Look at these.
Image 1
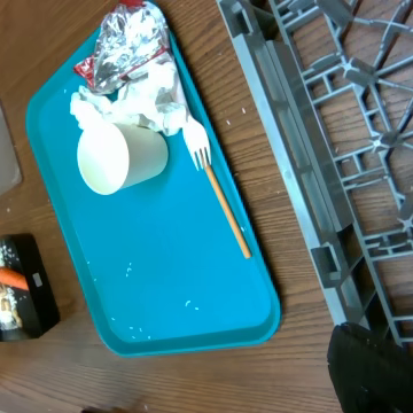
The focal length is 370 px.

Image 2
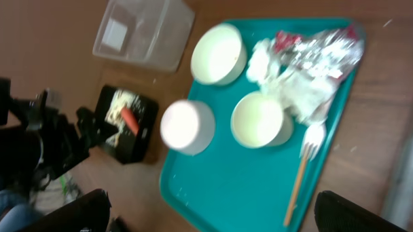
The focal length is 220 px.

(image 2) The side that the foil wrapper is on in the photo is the right.
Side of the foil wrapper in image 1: left.
